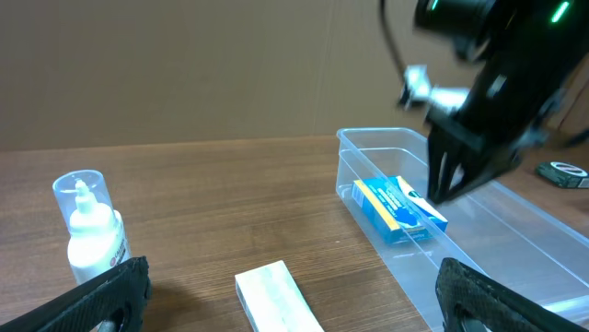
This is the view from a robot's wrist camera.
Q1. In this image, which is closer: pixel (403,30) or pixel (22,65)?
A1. pixel (22,65)

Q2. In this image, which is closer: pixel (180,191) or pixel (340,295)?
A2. pixel (340,295)

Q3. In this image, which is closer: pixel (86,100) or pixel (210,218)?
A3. pixel (210,218)

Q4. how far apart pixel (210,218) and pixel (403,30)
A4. 0.521 m

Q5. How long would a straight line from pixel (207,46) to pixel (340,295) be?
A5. 0.441 m

